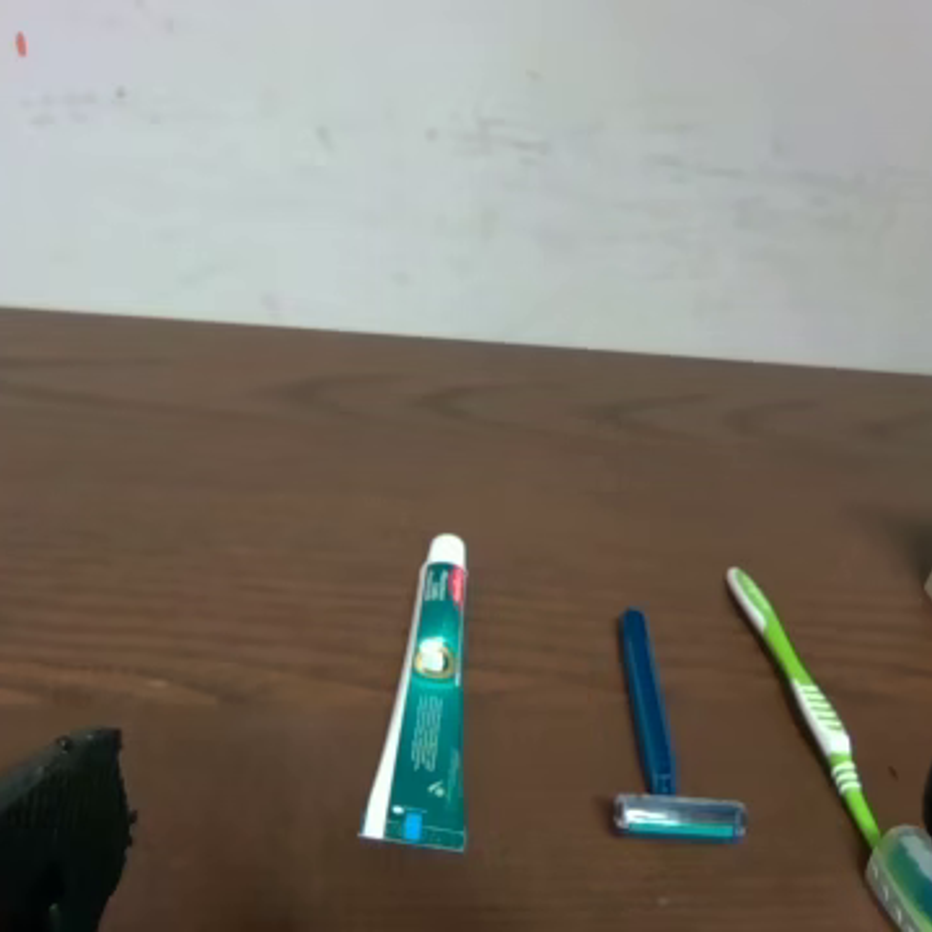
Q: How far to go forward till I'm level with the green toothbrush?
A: 111 mm
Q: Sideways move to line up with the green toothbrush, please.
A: 125 mm to the right
